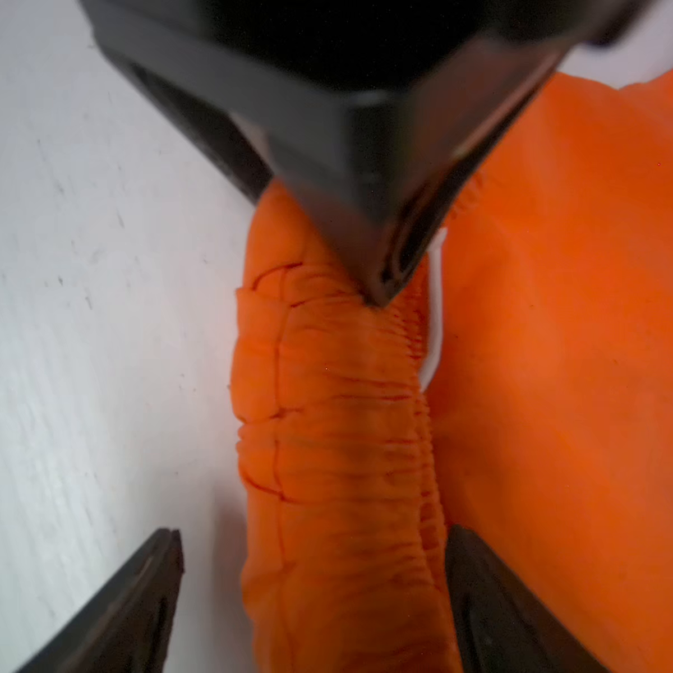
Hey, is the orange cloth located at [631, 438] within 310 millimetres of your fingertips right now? Yes.
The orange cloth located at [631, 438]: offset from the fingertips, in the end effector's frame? Right: 141 millimetres, down: 22 millimetres and forward: 66 millimetres.
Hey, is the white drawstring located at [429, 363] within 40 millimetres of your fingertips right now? No.
